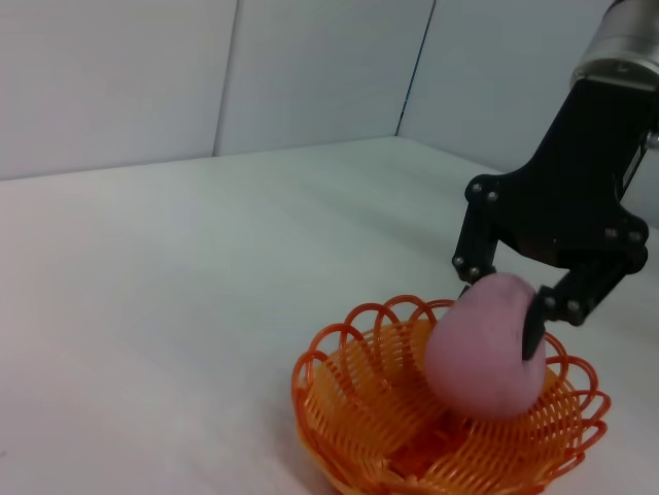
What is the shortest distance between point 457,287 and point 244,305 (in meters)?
0.179

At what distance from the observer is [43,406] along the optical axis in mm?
271

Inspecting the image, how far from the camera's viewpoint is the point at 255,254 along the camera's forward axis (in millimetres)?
454

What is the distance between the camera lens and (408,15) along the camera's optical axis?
80.2cm

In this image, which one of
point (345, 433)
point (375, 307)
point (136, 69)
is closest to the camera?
point (345, 433)

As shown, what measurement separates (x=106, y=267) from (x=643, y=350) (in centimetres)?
37.1

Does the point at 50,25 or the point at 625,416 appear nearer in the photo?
the point at 625,416

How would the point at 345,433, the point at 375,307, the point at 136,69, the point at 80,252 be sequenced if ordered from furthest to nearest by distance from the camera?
1. the point at 136,69
2. the point at 80,252
3. the point at 375,307
4. the point at 345,433

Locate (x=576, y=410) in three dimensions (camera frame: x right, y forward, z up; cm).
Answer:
(12.0, 29.9, -7.6)

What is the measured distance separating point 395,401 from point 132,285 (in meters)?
0.173

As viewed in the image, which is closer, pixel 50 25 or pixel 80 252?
pixel 80 252

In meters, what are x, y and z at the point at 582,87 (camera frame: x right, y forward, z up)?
(0.118, 0.288, 0.074)

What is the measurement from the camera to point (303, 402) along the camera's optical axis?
257 millimetres

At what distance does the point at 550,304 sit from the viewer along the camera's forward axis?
26.7 cm

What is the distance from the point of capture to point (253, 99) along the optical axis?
64.7cm

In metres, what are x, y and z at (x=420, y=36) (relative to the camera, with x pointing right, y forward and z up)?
(0.132, 0.849, 0.288)

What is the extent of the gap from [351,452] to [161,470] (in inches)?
3.12

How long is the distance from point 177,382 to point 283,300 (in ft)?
0.361

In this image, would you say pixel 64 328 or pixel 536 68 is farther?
pixel 536 68

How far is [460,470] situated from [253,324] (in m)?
0.144

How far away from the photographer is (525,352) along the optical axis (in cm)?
26.3

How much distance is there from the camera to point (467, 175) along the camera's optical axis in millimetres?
794

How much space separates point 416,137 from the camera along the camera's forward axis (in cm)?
90.2
